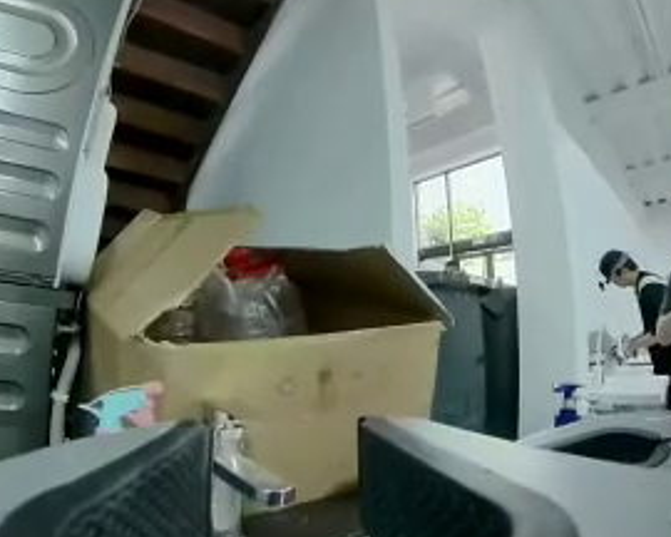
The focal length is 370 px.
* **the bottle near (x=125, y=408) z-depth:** 31.7 centimetres.
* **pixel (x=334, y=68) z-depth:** 132.4 centimetres.
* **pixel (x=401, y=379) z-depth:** 63.7 centimetres.
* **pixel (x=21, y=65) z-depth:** 47.8 centimetres.
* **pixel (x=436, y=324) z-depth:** 69.6 centimetres.
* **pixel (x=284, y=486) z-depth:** 32.0 centimetres.
